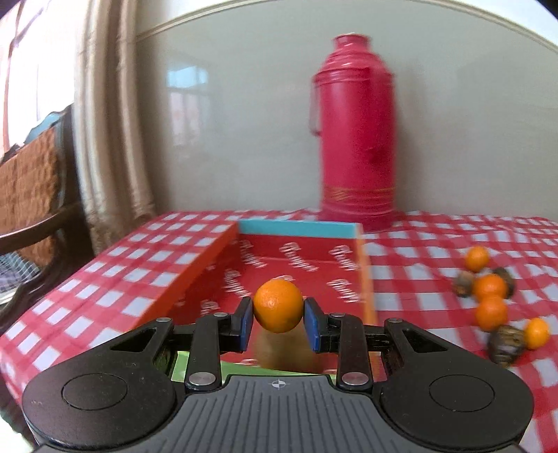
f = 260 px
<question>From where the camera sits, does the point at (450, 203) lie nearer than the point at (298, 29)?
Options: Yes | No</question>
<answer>No</answer>
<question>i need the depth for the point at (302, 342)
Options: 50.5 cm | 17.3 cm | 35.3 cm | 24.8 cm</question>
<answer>17.3 cm</answer>
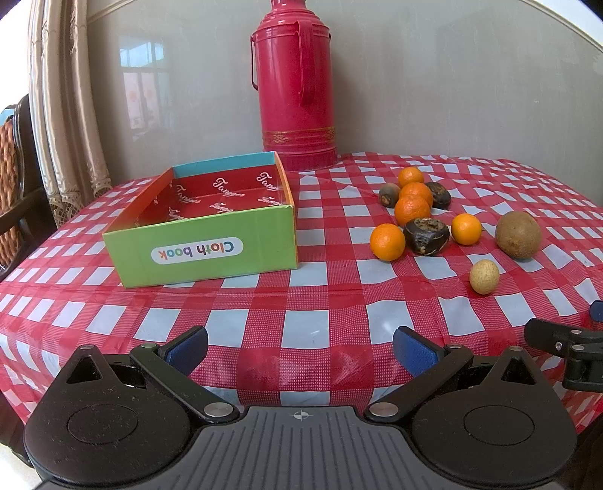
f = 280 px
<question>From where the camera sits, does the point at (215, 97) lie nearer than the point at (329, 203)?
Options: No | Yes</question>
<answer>No</answer>
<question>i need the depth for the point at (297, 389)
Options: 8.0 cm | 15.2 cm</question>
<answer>15.2 cm</answer>
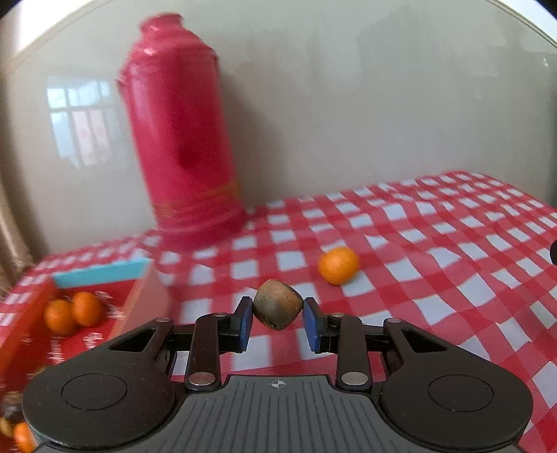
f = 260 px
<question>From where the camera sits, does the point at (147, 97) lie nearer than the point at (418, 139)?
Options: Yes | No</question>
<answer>Yes</answer>
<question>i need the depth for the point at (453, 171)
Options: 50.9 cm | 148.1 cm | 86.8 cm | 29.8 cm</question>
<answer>50.9 cm</answer>
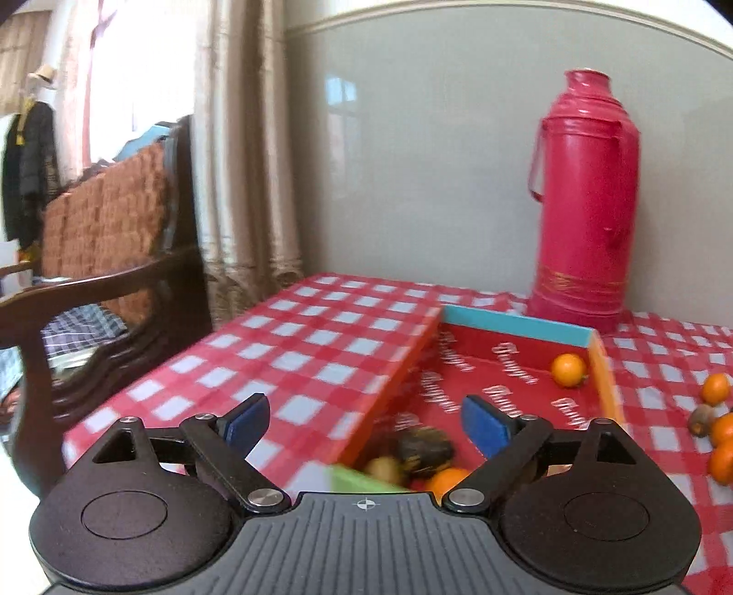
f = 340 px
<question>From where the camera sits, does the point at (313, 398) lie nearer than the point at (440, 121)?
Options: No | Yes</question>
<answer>Yes</answer>
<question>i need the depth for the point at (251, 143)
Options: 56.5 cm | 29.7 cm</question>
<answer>56.5 cm</answer>
